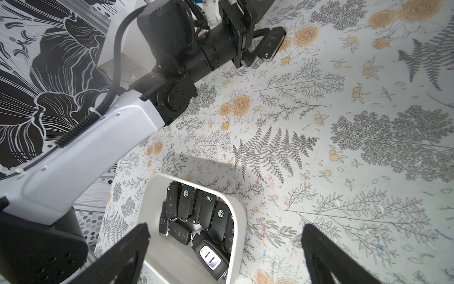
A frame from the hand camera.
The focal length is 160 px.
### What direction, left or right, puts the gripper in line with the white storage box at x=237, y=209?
It's right for the white storage box at x=237, y=209.

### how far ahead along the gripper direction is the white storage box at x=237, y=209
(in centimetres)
12.3 centimetres more.

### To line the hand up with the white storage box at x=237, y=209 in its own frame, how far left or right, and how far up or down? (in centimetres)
Move 2.0 centimetres right and 11.7 centimetres down.

